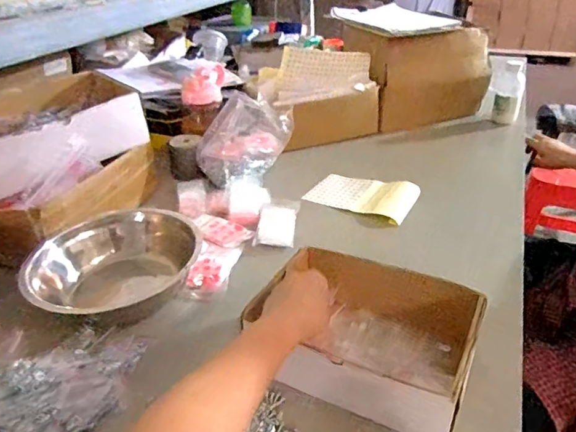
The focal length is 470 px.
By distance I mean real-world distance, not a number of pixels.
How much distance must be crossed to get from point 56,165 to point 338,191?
52.8 centimetres

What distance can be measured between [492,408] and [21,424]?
20.61 inches

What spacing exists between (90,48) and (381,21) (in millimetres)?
851

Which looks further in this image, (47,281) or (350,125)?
(350,125)

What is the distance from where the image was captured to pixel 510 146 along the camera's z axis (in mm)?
1348

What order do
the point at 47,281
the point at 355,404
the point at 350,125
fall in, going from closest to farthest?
the point at 355,404 < the point at 47,281 < the point at 350,125

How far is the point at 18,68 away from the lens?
1.025 metres

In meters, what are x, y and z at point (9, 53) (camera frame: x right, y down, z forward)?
(-0.575, -0.337, 1.002)

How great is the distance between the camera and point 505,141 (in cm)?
134.1

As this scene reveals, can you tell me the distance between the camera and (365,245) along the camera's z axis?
81.6cm

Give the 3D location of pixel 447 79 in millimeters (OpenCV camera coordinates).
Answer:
(438, -377, 1285)

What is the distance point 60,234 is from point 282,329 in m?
0.502

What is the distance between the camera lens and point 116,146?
0.889m

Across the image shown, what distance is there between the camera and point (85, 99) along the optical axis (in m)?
1.033

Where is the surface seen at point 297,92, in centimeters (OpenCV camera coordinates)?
(2.3, -29.6, 112.7)

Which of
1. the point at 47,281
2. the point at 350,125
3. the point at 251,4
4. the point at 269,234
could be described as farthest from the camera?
the point at 251,4

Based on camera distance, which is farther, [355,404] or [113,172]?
[113,172]

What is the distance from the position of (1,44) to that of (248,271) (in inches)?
28.20

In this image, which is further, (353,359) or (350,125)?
(350,125)

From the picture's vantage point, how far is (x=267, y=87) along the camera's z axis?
116.7cm

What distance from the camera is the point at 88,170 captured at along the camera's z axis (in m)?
0.850

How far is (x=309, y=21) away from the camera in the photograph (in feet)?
8.541

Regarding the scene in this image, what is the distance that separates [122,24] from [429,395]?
125.2 centimetres
